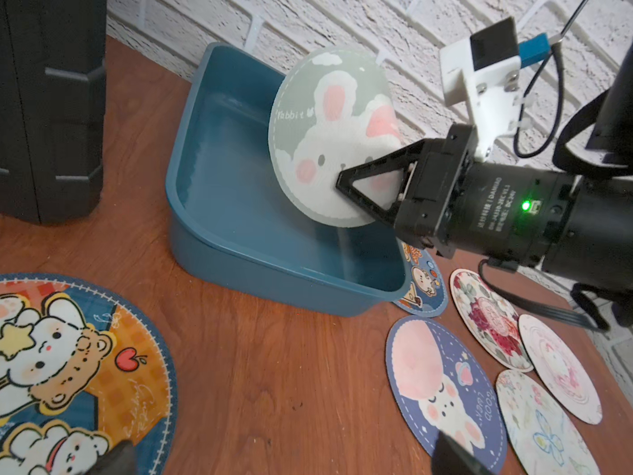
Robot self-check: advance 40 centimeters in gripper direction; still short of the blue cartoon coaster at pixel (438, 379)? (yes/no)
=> No
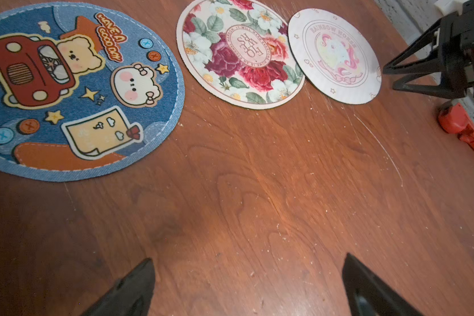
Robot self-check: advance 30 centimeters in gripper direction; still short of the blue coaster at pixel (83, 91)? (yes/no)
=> No
